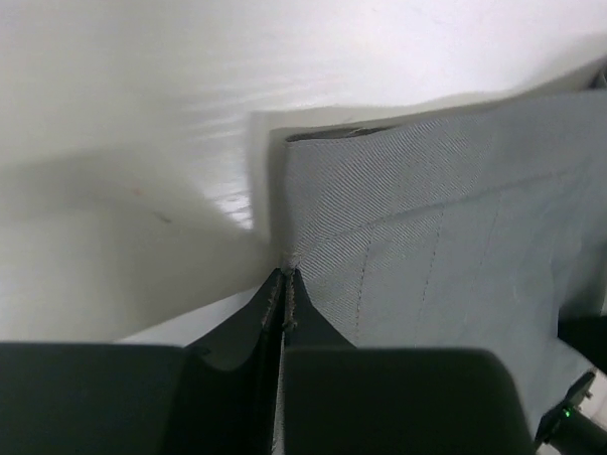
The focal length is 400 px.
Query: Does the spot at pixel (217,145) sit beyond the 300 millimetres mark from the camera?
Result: No
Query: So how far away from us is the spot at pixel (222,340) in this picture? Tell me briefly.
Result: That's 81 millimetres.
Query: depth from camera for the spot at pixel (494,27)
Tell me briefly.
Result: 164 millimetres from the camera.
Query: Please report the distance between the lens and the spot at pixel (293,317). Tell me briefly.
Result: 96 millimetres.
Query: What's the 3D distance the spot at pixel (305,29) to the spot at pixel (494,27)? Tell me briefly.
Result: Straight line: 94 millimetres.
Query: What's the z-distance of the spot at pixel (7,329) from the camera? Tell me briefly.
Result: Approximately 107 millimetres.
